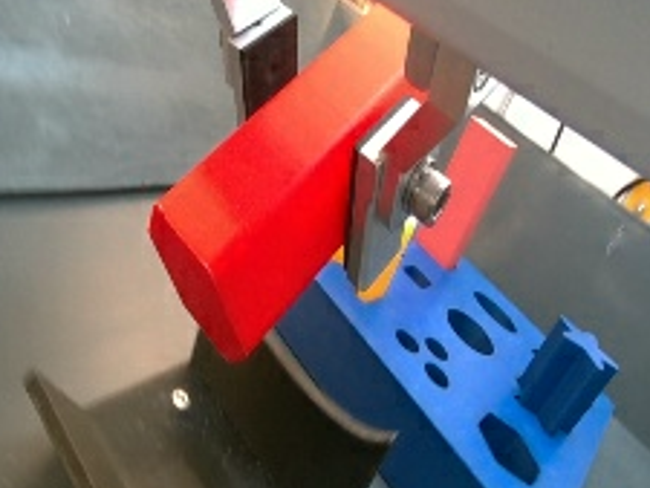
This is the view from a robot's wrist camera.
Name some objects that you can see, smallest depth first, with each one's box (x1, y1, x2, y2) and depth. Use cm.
1. red rectangular block: [150, 9, 425, 361]; 10.4 cm
2. blue star-shaped block: [520, 318, 618, 436]; 30.5 cm
3. yellow block: [332, 217, 416, 303]; 33.0 cm

